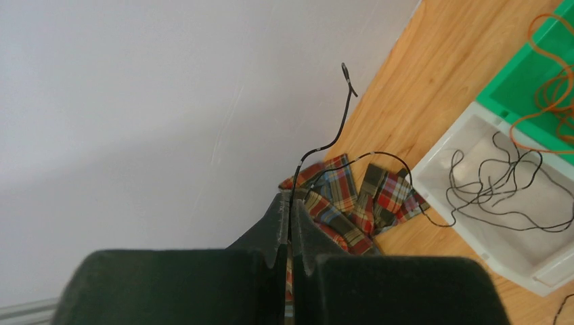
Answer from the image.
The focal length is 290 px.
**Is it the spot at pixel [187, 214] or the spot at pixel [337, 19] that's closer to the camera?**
The spot at pixel [337, 19]

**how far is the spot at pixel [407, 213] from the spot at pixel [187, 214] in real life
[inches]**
14.6 in

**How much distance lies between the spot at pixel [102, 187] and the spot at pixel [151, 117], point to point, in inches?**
5.1 in

